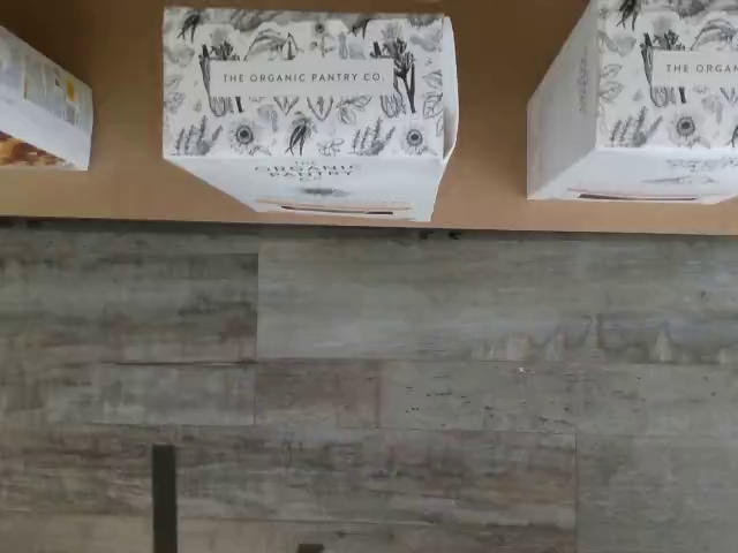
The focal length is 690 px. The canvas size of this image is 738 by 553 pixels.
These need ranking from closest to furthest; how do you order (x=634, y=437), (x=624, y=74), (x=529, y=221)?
(x=624, y=74) < (x=529, y=221) < (x=634, y=437)

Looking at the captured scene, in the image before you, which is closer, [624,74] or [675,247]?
[624,74]

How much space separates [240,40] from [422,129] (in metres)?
0.084

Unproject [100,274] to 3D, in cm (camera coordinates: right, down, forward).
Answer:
(-22.0, -1.1, 55.4)

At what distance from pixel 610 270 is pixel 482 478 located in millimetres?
187

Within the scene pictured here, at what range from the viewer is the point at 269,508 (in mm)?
541

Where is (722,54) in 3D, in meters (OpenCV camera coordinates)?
(0.138, -0.094, 0.281)

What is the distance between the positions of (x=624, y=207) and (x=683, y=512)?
0.238 metres

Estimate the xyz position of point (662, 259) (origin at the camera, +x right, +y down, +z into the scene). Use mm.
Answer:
(215, -22, 531)

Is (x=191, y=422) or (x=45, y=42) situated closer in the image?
(x=45, y=42)

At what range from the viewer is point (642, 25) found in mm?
284

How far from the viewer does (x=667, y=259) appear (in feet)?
1.740

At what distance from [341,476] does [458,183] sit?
241mm

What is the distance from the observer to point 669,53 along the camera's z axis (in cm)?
28.3

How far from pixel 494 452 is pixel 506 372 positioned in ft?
0.201

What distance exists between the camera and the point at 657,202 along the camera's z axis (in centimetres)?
45.4

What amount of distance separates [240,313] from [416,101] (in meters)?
0.308

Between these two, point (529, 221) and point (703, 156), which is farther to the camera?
point (529, 221)

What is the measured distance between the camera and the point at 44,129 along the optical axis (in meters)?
0.415

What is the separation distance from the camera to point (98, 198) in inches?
18.94

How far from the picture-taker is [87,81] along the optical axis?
48.2 centimetres

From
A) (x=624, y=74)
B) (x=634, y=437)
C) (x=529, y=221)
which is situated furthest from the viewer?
(x=634, y=437)

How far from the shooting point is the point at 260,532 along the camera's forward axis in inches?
21.30
